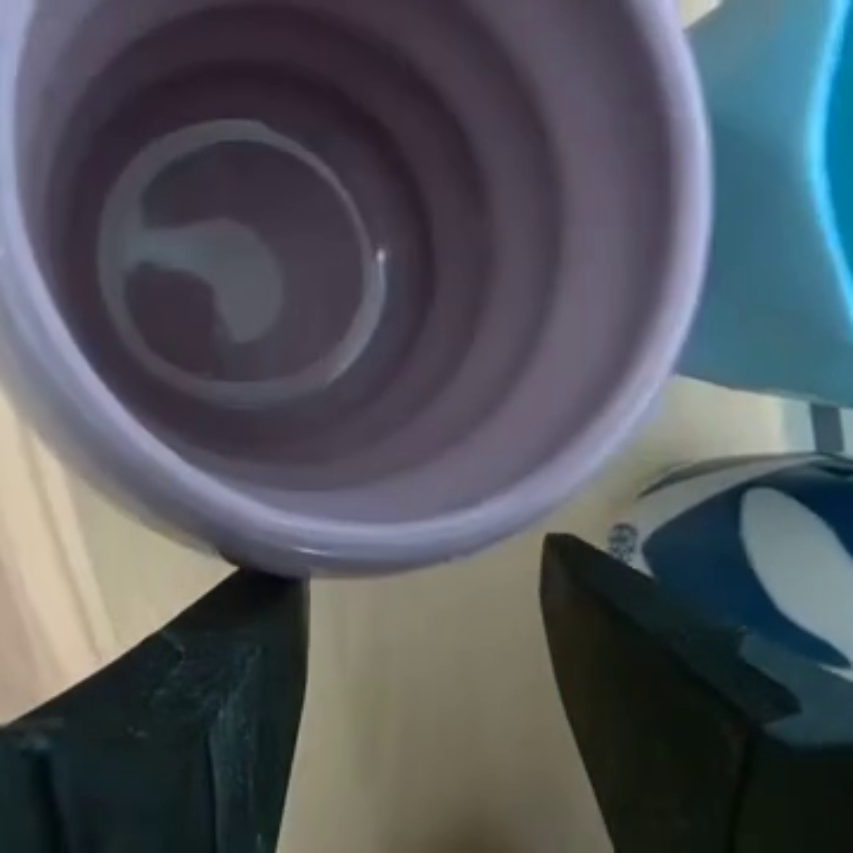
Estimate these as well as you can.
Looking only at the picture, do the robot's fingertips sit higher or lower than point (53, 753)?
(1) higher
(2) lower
(1) higher
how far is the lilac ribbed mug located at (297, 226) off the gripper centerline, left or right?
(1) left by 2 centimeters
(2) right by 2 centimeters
(1) left by 2 centimeters
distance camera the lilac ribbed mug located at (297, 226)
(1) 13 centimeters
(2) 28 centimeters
(1) 13 centimeters
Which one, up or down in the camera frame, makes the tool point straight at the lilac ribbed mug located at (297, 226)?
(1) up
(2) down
(1) up
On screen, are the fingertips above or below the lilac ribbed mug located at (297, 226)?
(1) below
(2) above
(1) below
